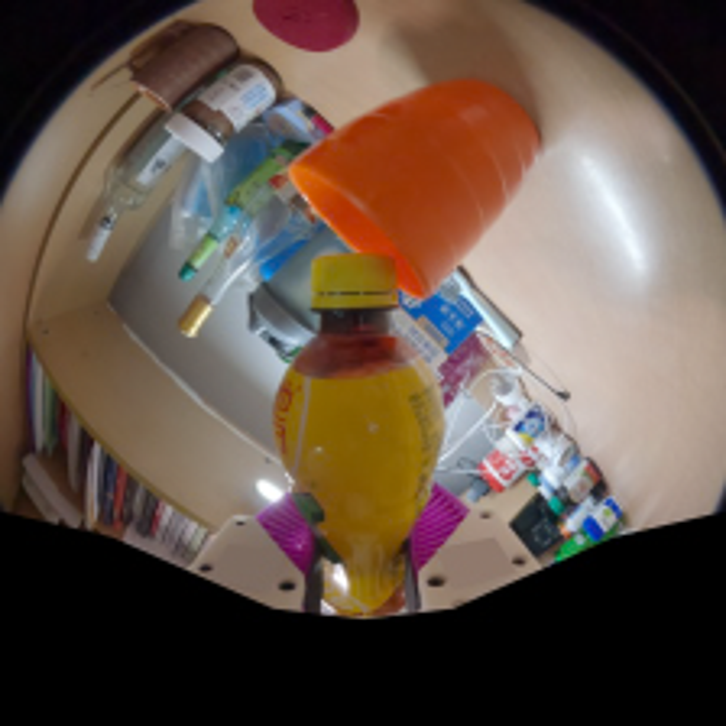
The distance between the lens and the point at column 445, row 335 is 37 centimeters.
